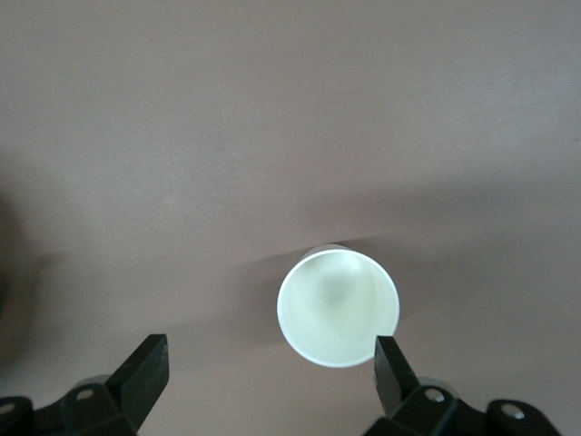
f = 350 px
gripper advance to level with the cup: 13.5 cm
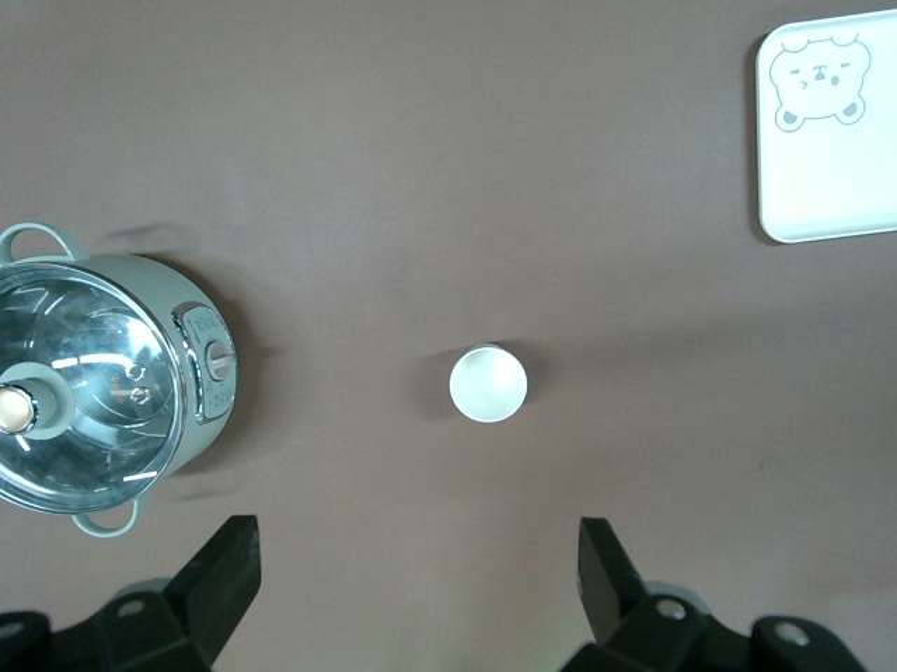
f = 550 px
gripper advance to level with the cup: 41.0 cm
